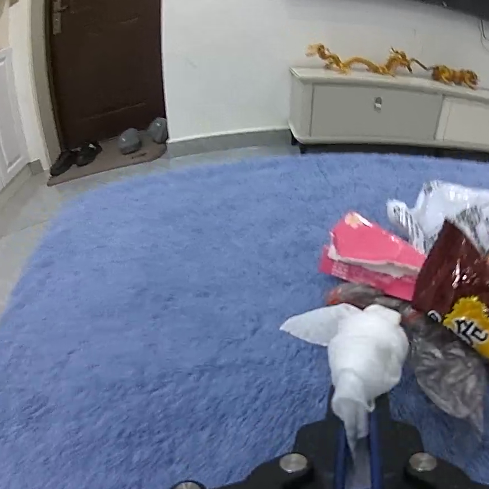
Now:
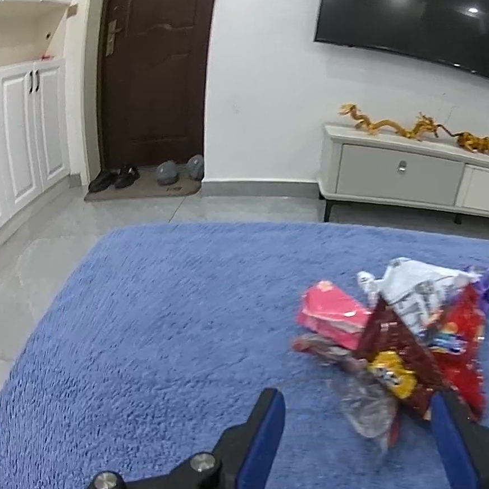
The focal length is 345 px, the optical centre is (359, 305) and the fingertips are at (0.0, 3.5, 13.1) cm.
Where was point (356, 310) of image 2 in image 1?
[400, 248]
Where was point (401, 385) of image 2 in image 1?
[488, 341]
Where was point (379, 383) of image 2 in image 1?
[461, 340]
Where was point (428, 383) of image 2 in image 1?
out of view
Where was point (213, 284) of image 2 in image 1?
[200, 239]
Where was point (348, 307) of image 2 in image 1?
[388, 245]
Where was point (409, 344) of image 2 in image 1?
out of view
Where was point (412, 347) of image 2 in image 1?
out of view
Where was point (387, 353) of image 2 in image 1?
[467, 300]
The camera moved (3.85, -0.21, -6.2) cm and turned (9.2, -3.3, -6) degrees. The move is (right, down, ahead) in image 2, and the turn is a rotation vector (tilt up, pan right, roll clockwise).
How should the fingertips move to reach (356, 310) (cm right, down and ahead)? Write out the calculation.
Same point in image 1: (400, 248)
Lens distortion: small
Corrected for the turn = (400, 248) rotated by (-9.2, 3.3, 6) degrees = (423, 309)
Parallax in x = 423 - 356 = 67 px
Pixels from centre = 423 - 359 = 64 px
Depth = (focal length * move right - pixels from centre * move ahead) / parallax = (345 * 3.85 - 64 * (-6.2)) / 67 = (1328.25 - (-396.8)) / 67 = 1725.05 / 67 = 25.7 cm
Right of the camera = (x - centre x) * depth / focal length = (356 - 359) * 25.7 / 345 = -0.2 cm
Down from the camera = (y - centre y) * depth / focal length = (310 - 305) * 25.7 / 345 = 0.4 cm
From the fingertips = (right, down, depth) - fingertips = (-0.2, 0.4, 25.7) - (0.0, 3.5, 13.1) = (-0.2, -3.1, 12.6) cm
Would closing now pinch that exact spot? no
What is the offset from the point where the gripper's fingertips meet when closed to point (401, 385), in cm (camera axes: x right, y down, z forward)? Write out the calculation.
Same point in image 1: (488, 341)
Lens distortion: small
Corrected for the turn = (488, 341) rotated by (-9.2, 3.3, 6) degrees = (508, 415)
Parallax in x = 508 - 401 = 107 px
Pixels from centre = 508 - 359 = 149 px
Depth = (focal length * move right - pixels from centre * move ahead) / parallax = (345 * 3.85 - 149 * (-6.2)) / 107 = (1328.25 - (-923.8)) / 107 = 2252.05 / 107 = 21.0 cm
Right of the camera ~ 2.7 cm
Down from the camera ~ 5.0 cm
From the fingertips = (right, down, depth) - fingertips = (2.7, 5.0, 21.0) - (0.0, 3.5, 13.1) = (2.7, 1.5, 7.9) cm
Would closing now pinch that exact spot? no
